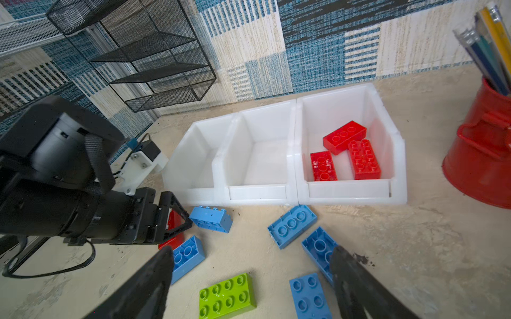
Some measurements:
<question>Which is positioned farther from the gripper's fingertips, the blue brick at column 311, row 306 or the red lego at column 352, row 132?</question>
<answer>The red lego.</answer>
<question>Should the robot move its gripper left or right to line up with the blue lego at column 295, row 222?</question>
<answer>Right.</answer>
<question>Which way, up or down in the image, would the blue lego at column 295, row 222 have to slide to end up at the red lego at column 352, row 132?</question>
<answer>Up.</answer>
